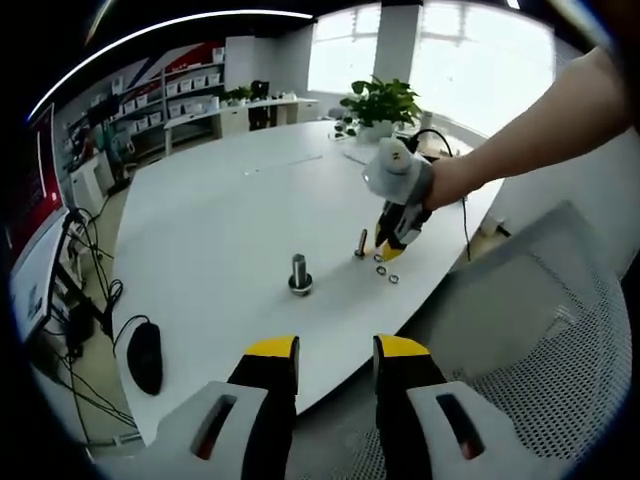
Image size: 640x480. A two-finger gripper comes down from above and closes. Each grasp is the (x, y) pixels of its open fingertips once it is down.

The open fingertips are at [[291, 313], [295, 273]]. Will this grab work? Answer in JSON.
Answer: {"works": false, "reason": "finger_hits_object"}

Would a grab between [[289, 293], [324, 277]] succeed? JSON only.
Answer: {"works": false, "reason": "slips"}

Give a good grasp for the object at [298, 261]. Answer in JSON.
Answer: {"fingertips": [[283, 273], [315, 272]]}

